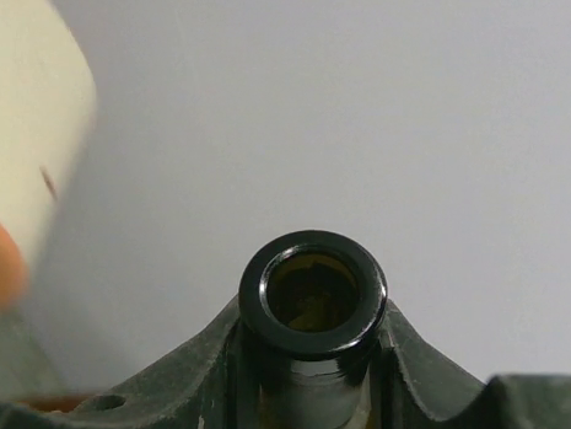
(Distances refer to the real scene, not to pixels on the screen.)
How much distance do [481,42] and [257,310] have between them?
38.2 cm

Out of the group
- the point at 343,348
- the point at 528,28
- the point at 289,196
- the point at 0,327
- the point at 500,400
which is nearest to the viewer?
the point at 500,400

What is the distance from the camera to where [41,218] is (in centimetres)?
37.1

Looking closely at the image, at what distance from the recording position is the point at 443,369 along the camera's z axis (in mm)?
86

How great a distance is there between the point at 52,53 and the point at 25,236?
0.421ft

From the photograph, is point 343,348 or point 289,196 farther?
point 289,196

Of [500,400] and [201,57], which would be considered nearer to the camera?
[500,400]

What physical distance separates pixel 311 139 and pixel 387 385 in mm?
397

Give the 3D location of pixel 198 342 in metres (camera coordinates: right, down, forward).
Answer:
(-0.017, 0.025, 0.106)

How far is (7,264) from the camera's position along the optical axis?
1.118 ft

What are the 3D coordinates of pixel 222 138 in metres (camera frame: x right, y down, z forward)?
(-0.056, -0.069, 0.503)

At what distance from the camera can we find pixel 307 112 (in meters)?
0.475

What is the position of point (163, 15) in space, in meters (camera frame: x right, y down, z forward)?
(-0.098, -0.164, 0.461)

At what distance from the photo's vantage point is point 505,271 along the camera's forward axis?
51.0 cm

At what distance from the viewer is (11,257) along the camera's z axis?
338 mm

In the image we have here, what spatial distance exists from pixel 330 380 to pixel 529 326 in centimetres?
49.6

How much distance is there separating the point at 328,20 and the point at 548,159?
224mm

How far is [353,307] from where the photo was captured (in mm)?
123

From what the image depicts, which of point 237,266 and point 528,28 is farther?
point 237,266

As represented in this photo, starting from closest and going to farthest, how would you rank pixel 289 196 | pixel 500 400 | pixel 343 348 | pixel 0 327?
pixel 500 400
pixel 343 348
pixel 289 196
pixel 0 327

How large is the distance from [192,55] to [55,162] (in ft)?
0.500

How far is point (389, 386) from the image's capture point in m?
0.096

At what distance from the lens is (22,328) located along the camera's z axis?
643 mm
